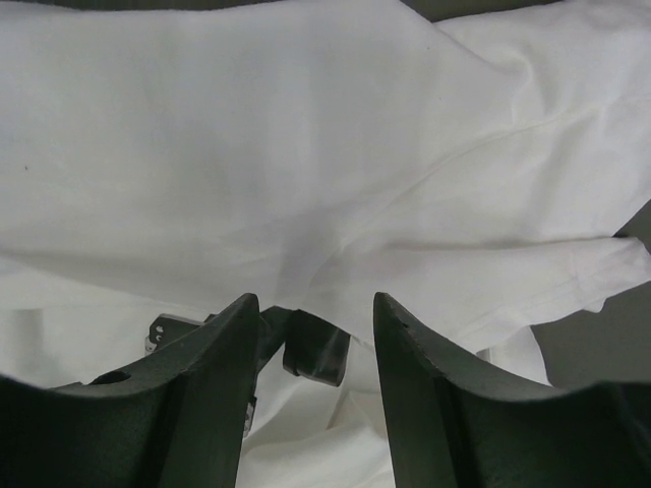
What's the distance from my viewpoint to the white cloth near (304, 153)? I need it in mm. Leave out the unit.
168

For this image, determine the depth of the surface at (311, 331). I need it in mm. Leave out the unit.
188

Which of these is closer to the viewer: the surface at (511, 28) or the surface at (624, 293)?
surface at (511, 28)

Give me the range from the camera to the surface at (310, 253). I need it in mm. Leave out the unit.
182

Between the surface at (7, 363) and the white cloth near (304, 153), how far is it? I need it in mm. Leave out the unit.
152

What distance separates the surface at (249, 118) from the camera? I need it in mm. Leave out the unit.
159

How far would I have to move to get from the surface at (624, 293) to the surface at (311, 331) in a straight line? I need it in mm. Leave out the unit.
198

